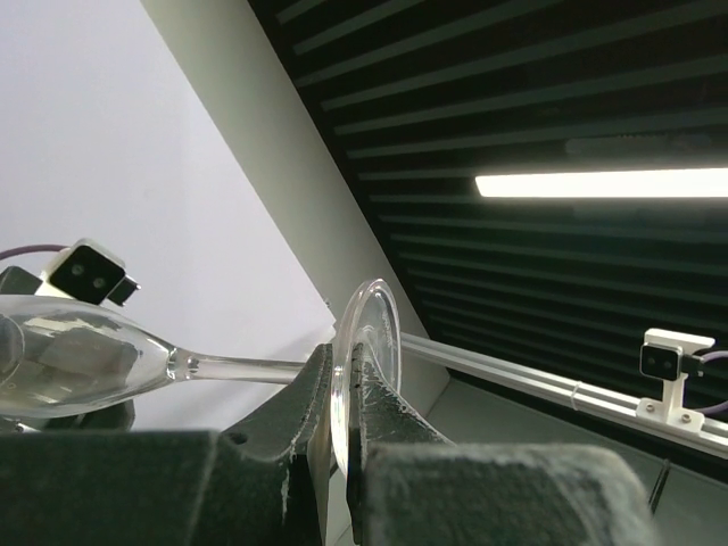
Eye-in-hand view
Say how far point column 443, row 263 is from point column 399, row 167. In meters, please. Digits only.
0.526
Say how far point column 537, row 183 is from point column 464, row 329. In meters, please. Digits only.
1.112
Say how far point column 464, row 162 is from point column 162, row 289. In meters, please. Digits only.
1.354
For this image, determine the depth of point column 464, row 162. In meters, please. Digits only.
1.783
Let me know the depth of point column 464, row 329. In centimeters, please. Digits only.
245.8
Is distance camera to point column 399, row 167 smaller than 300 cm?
Yes
